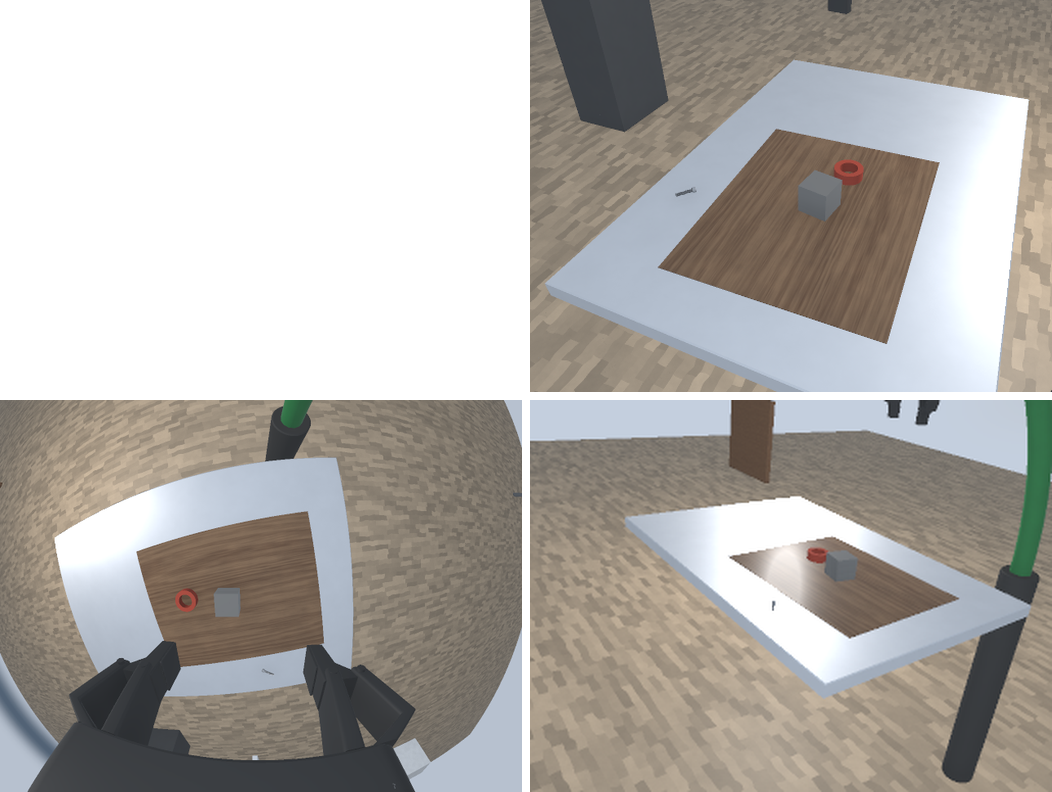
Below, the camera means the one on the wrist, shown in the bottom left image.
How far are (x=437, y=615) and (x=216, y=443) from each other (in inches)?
75.79

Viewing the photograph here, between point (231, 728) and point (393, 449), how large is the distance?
2318mm

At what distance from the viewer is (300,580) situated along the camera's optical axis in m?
0.46

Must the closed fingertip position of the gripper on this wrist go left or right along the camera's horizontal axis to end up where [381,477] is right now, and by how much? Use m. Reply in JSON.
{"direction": "right", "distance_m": 0.729}

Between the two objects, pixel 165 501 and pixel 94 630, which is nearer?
pixel 165 501

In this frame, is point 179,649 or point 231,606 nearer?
point 231,606

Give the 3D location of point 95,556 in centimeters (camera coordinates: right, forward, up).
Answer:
(-45.2, 42.6, 10.5)

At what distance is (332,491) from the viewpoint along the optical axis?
0.41 meters

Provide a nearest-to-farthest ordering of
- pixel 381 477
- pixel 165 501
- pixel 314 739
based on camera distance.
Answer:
pixel 165 501
pixel 381 477
pixel 314 739

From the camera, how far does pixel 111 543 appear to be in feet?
1.38

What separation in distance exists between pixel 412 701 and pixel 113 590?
240.6cm

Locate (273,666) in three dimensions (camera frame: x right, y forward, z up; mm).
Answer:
(32, 527, -188)

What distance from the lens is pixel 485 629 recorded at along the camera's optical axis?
1302 mm

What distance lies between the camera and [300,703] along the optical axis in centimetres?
136.0

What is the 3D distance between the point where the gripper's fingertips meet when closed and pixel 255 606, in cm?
35.6

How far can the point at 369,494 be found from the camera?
3.162 ft

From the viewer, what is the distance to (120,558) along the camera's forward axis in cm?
43.2

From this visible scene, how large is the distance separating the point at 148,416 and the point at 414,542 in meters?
1.85

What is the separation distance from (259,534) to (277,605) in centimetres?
16.7

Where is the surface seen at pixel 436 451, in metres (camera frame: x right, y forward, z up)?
(1.289, 0.841, 1.056)

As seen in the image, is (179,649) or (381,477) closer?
(179,649)

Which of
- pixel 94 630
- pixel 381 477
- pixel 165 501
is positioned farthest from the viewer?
pixel 381 477

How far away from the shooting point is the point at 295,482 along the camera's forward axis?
0.40m

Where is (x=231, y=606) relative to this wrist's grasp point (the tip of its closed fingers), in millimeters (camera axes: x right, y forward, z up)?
(-49, 302, 17)

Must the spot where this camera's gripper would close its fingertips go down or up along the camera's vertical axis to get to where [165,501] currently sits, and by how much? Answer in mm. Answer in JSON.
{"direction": "up", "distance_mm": 255}

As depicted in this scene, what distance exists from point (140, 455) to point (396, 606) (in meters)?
1.86

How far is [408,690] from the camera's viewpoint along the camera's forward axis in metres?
1.41
